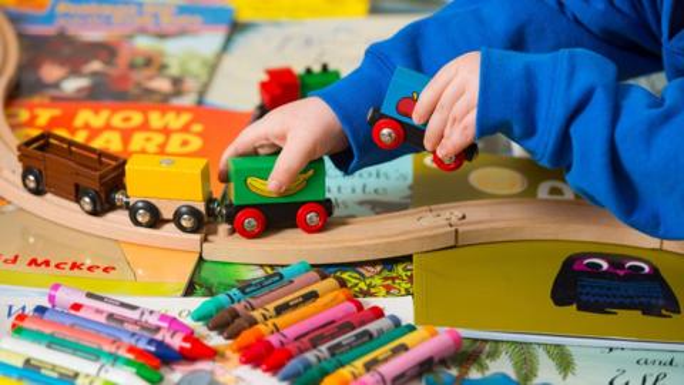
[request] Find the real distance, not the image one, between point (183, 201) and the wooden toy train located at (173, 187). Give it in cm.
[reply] ~1.2 centimetres
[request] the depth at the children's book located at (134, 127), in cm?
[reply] ~116.6 centimetres
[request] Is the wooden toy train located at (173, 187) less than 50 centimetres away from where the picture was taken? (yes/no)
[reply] no
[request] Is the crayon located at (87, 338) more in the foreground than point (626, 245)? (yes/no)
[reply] yes
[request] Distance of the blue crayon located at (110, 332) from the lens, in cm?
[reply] ~88.2 centimetres
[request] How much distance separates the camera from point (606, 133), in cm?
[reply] ~90.9 centimetres
